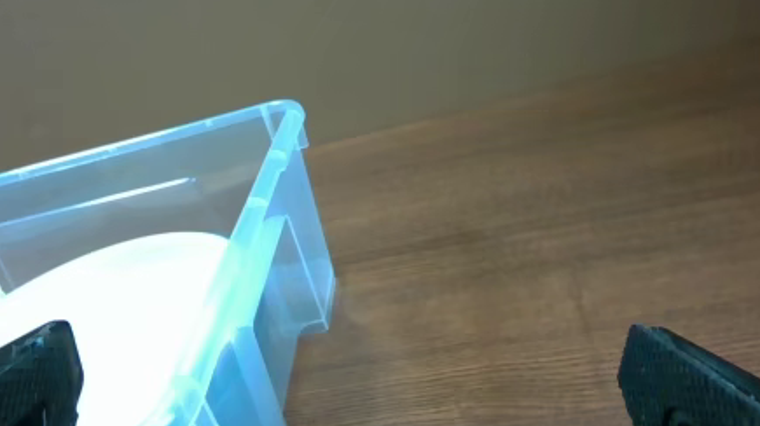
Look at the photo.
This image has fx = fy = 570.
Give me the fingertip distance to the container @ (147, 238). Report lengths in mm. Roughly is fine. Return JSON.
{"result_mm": 344}

